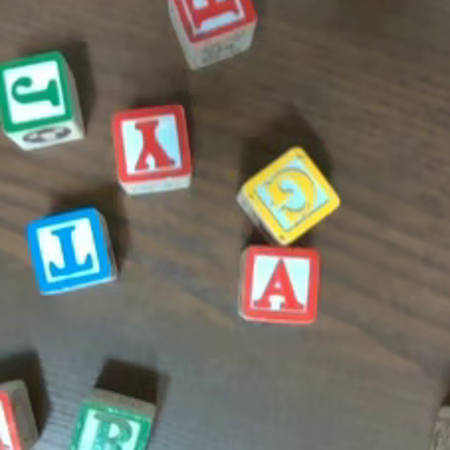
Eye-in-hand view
the red-lettered cube @ (x=151, y=131) est. width - 30 millimeters
